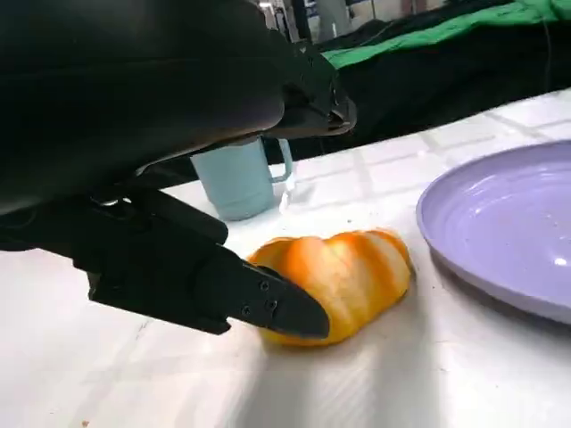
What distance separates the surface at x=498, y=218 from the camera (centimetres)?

23.7 centimeters

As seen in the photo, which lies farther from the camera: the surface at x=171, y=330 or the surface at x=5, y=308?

the surface at x=5, y=308

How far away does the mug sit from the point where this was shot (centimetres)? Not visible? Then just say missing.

36.1 centimeters

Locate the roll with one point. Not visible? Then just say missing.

x=348, y=272

